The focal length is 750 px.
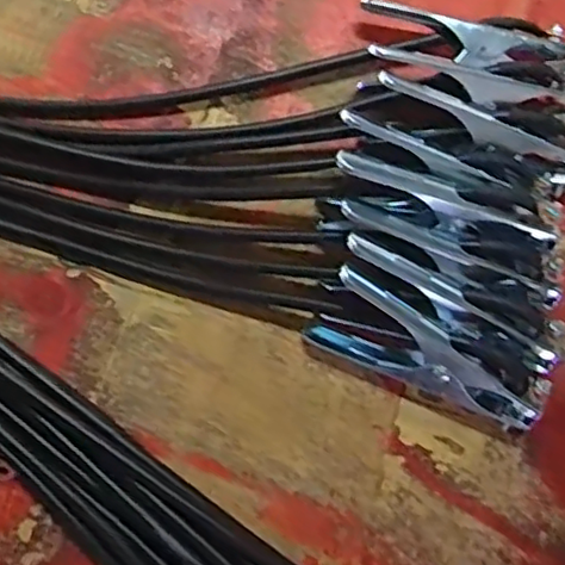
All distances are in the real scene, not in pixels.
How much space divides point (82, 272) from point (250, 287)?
0.106 meters

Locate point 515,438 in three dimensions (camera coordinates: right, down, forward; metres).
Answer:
(0.138, 0.091, 0.459)

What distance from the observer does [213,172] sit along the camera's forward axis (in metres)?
0.469

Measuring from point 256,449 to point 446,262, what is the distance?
15.8 cm

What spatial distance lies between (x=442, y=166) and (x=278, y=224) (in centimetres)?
10.6

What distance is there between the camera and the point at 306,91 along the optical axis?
1.603ft

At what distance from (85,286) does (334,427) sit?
0.175 m

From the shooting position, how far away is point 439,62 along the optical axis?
18.08 inches

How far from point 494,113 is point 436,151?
4.7 centimetres

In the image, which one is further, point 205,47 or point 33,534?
point 205,47

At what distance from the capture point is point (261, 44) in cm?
48.9

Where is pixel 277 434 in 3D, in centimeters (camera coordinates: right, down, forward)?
(-0.4, 9.0, 45.7)

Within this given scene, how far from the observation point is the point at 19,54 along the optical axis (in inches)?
19.05

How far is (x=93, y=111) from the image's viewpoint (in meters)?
0.479

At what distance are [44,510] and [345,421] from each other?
18.3cm

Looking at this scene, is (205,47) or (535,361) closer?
(535,361)

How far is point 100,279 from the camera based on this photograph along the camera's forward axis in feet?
1.530

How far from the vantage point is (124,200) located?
0.470m

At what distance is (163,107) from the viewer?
48.2 cm

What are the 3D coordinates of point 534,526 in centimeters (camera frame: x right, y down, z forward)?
(14.6, 14.0, 45.2)
